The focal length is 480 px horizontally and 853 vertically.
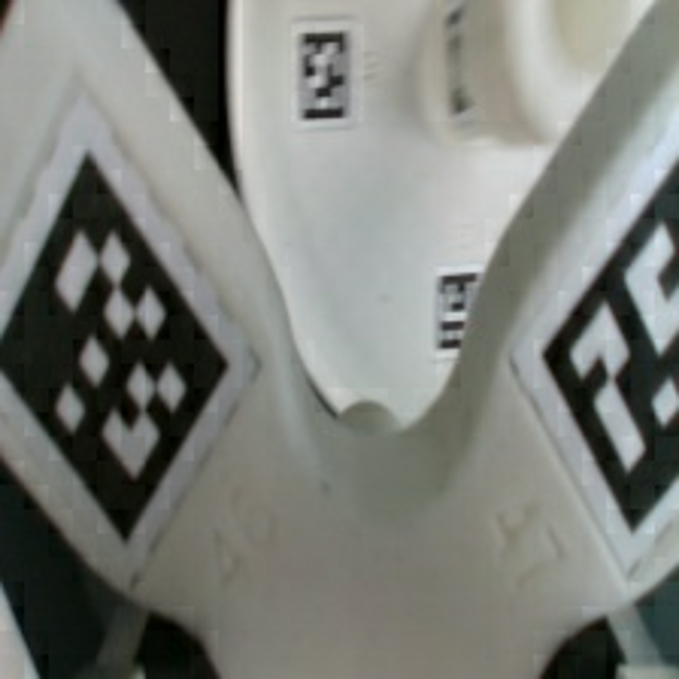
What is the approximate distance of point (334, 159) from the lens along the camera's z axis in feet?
0.703

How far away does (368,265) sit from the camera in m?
0.221

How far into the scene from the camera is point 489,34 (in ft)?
0.456

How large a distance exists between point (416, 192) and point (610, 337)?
170 millimetres

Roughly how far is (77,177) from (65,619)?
22.6 cm

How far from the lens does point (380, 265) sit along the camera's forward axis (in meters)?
0.222

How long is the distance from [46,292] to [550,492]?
6.1 cm

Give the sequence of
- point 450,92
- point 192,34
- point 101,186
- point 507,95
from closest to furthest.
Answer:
point 101,186
point 507,95
point 450,92
point 192,34

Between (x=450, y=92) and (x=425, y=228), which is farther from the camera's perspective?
(x=425, y=228)

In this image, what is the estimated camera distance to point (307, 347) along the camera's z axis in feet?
0.695

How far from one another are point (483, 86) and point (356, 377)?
0.325 ft

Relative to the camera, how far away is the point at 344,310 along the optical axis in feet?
0.728

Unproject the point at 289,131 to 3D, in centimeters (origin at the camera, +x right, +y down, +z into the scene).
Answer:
(-2.4, -5.0, 21.1)

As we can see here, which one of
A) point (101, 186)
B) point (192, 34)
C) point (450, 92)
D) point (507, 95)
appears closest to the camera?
point (101, 186)

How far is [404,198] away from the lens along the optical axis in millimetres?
220

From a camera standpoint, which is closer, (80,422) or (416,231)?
(80,422)

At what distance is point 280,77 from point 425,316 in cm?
9.1

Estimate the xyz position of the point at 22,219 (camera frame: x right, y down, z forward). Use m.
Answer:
(-0.035, -0.007, 0.052)

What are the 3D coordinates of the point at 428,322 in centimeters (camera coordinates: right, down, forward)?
(4.0, -0.3, 22.8)

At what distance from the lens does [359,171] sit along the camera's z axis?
0.709ft

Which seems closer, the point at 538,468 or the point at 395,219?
the point at 538,468

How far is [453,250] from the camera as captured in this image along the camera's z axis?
22.6 cm

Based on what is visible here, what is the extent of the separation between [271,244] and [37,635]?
0.157 meters
